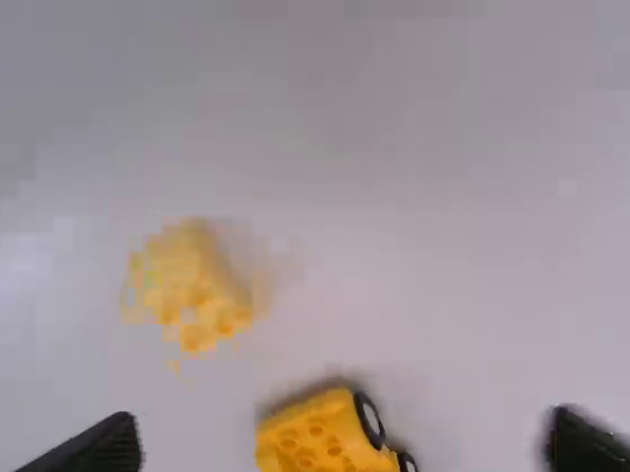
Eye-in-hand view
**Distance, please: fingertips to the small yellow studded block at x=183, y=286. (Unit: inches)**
4.3 in

